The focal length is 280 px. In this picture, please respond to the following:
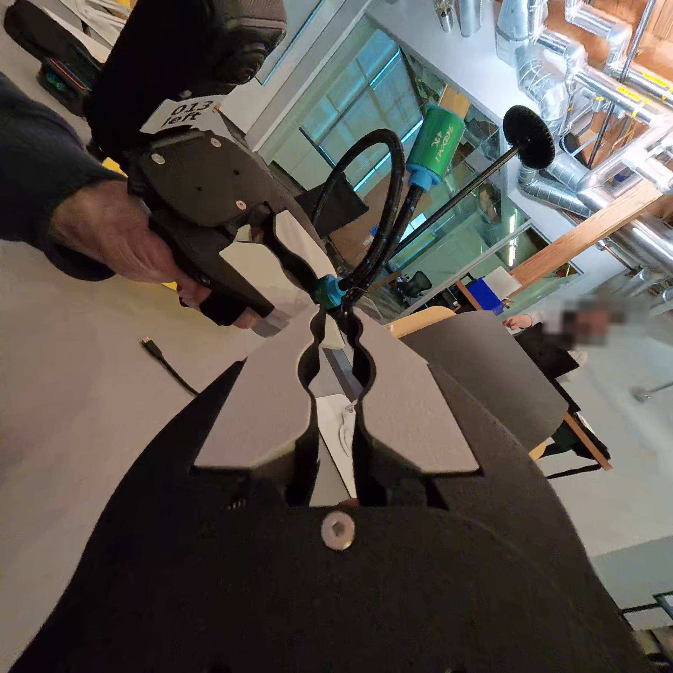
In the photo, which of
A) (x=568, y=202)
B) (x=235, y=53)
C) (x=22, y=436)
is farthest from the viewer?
(x=568, y=202)

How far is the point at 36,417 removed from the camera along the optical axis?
0.820 feet

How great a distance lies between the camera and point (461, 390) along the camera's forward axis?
8.4 centimetres

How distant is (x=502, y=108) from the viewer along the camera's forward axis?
281.2cm

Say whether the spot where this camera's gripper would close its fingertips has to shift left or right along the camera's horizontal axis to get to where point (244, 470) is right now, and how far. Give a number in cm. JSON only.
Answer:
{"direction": "left", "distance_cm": 2.1}

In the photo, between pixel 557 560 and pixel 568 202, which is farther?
pixel 568 202

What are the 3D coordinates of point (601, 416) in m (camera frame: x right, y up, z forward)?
(3.369, -1.018, 3.588)

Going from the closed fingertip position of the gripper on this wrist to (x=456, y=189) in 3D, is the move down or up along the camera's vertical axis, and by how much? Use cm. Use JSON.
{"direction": "up", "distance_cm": 229.6}

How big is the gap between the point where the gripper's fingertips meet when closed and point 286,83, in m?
5.784

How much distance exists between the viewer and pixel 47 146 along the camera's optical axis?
164mm

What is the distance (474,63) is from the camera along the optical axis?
3.033 metres

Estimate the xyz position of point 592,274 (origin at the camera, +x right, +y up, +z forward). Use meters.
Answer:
(3.021, 0.730, 3.331)

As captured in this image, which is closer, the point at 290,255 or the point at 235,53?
the point at 235,53

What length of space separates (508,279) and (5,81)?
1.938 meters

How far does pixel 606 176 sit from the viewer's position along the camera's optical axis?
249.9 centimetres

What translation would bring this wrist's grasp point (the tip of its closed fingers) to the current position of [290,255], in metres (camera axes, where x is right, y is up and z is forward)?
(-0.029, 0.037, 0.026)

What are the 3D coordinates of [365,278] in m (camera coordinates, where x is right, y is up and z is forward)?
(0.016, 0.032, 0.154)

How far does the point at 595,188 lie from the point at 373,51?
4.125m

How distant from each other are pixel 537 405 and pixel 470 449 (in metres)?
0.638

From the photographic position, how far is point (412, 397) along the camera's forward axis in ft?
0.269

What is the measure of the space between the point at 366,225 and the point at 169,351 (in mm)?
3981

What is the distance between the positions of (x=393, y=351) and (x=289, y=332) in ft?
0.132

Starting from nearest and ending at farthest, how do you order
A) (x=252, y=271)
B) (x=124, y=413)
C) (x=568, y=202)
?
1. (x=252, y=271)
2. (x=124, y=413)
3. (x=568, y=202)

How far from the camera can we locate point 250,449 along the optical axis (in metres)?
0.067

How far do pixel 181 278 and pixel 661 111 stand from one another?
3409mm

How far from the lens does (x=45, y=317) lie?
302 millimetres

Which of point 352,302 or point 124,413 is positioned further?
point 124,413
